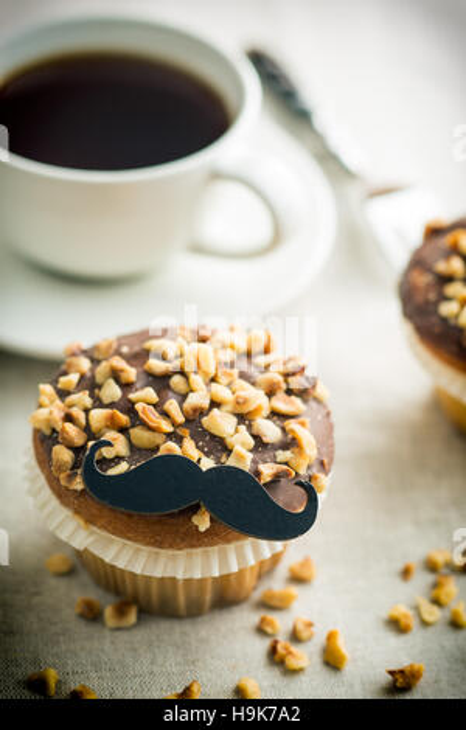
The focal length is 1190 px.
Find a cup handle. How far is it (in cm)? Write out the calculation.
Location: (269, 193)
Endpoints: (257, 152), (267, 252)
Apparent size = √((267 - 257)² + (252 - 152)²) = 100 px
Real size ≈ 2.9 cm
Depth = focal length × real size / apparent size = 1190 × 2.9 / 100 = 34.5 cm
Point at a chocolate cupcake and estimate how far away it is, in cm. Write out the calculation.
Location: (196, 427)
Endpoints: (69, 542), (299, 359)
Apparent size = √((299 - 69)² + (542 - 359)²) = 294 px
Real size ≈ 7.0 cm
Depth = focal length × real size / apparent size = 1190 × 7.0 / 294 = 28.3 cm
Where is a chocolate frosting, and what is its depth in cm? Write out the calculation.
Location: (193, 426)
Endpoints: (38, 432), (333, 448)
Apparent size = √((333 - 38)² + (448 - 432)²) = 295 px
Real size ≈ 7.1 cm
Depth = focal length × real size / apparent size = 1190 × 7.1 / 295 = 28.6 cm
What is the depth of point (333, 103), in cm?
43.1
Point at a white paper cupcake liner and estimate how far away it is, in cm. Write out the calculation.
Location: (135, 552)
Endpoints: (39, 511), (278, 552)
Apparent size = √((278 - 39)² + (552 - 511)²) = 242 px
Real size ≈ 5.7 cm
Depth = focal length × real size / apparent size = 1190 × 5.7 / 242 = 28.0 cm
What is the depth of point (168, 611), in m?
0.300
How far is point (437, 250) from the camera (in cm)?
33.1
